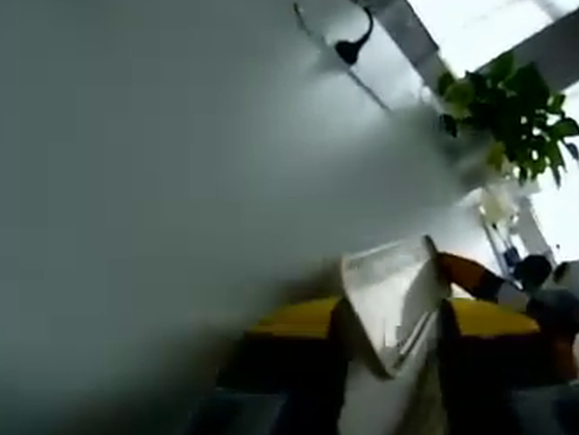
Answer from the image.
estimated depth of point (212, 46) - 19.8 centimeters
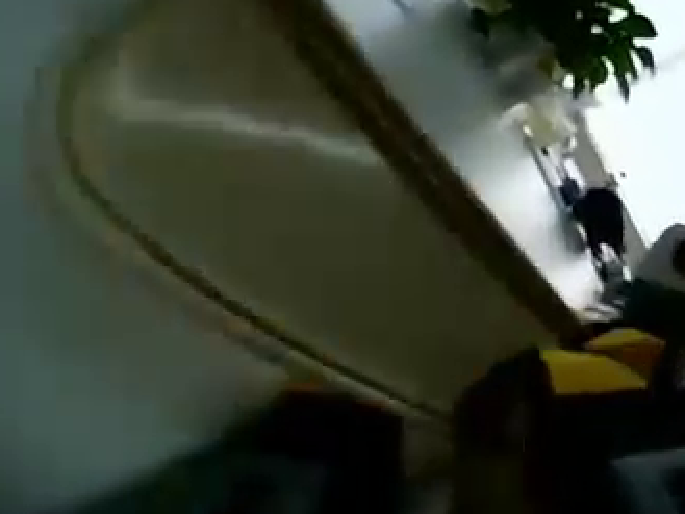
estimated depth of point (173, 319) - 9.1 centimeters
